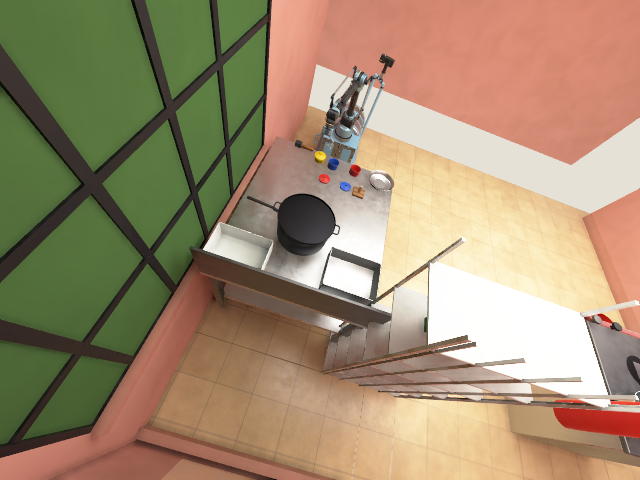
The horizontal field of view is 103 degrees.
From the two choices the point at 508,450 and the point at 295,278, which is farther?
the point at 508,450

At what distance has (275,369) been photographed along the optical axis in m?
2.14

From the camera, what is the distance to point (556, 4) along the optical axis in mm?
3420

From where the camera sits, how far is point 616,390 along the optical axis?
1776 millimetres

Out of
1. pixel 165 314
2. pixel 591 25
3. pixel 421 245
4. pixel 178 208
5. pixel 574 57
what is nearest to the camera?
pixel 178 208

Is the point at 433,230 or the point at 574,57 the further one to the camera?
the point at 574,57

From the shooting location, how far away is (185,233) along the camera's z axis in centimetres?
139.7

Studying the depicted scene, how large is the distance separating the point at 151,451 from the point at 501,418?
2.85 meters

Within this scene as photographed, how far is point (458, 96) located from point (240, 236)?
491.2 centimetres

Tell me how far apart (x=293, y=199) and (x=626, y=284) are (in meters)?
4.67

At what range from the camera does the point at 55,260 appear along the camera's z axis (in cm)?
69.7

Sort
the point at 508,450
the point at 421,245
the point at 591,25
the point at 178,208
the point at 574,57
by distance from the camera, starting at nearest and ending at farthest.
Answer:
the point at 178,208
the point at 508,450
the point at 421,245
the point at 591,25
the point at 574,57

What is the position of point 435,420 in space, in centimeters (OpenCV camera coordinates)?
(100.6, 157.3, 222.5)

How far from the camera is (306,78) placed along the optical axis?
305.6 cm

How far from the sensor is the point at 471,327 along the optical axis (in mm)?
940

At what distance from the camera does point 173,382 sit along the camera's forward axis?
193.9cm

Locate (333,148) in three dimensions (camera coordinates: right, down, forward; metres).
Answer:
(0.155, -1.049, 2.927)

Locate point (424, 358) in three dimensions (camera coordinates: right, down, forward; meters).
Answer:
(0.470, 0.534, 1.150)

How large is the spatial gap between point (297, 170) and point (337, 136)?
94.7 cm

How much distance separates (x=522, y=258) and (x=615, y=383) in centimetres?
194.2

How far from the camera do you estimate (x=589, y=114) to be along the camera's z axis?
432.3cm

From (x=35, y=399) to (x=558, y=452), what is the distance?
3.71 metres
